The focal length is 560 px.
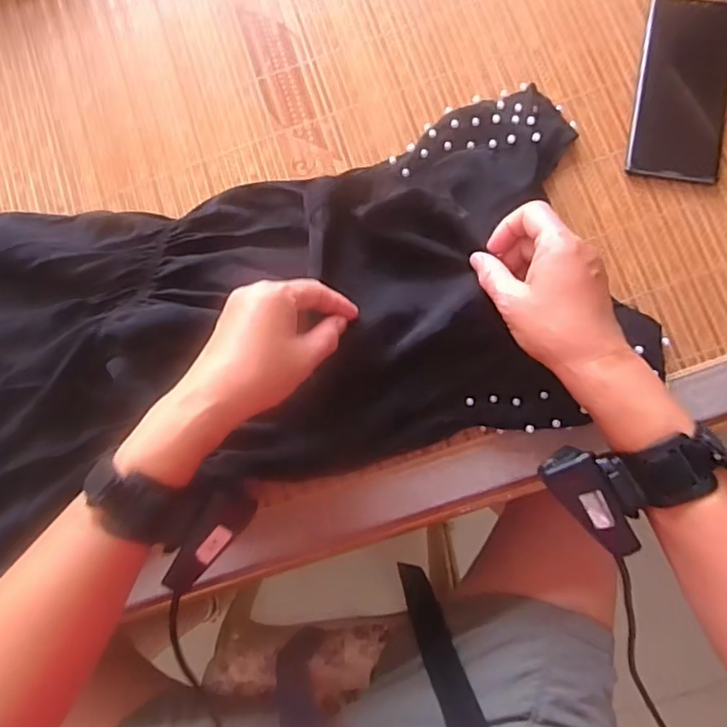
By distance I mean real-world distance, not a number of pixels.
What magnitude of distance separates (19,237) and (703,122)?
22.98 inches

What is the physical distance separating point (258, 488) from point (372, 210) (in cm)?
24.1

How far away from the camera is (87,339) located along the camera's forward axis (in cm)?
43.5

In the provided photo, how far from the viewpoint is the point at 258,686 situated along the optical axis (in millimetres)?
564

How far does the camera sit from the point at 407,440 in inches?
17.61

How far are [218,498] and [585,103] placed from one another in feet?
1.44

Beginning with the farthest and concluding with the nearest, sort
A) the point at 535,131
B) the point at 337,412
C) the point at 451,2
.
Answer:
the point at 451,2
the point at 535,131
the point at 337,412

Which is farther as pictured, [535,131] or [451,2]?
[451,2]

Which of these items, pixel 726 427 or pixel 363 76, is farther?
pixel 363 76

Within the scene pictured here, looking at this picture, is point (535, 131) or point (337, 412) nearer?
point (337, 412)

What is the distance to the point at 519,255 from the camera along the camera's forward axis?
0.42m

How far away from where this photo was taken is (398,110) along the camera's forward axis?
50.1cm

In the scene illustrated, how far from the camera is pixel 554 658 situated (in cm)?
49.4

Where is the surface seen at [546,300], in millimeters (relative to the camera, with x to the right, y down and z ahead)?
(113, -40, 363)

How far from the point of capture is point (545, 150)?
1.549 feet

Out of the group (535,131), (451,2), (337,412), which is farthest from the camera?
(451,2)

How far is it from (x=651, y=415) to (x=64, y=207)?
1.657 ft

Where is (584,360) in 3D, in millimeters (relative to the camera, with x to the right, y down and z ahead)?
(133, -1, 353)

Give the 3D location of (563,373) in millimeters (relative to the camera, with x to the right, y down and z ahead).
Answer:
(123, 6, 361)

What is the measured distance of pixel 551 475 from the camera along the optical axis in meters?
0.37

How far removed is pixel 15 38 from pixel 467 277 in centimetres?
50.0

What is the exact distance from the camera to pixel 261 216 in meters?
0.46

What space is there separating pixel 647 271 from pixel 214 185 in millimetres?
374
